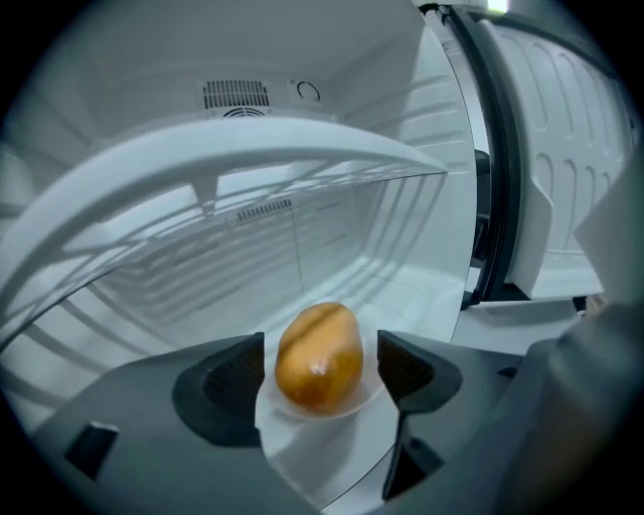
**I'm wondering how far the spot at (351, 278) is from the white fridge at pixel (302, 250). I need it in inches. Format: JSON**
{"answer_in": 4.1}

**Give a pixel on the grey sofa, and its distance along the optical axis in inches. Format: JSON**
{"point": null, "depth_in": null}

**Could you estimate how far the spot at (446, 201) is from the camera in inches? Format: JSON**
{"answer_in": 6.7}

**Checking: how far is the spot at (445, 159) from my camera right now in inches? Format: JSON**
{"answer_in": 5.8}

